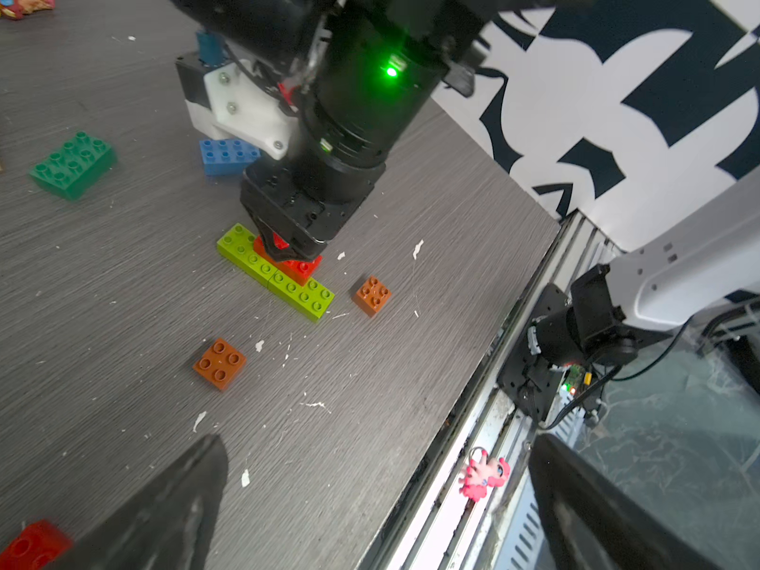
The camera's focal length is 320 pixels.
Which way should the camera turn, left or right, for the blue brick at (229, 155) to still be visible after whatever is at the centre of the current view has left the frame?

left

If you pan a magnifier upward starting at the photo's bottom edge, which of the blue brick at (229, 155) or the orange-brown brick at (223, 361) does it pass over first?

the orange-brown brick

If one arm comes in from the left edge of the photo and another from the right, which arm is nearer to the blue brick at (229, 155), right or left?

left

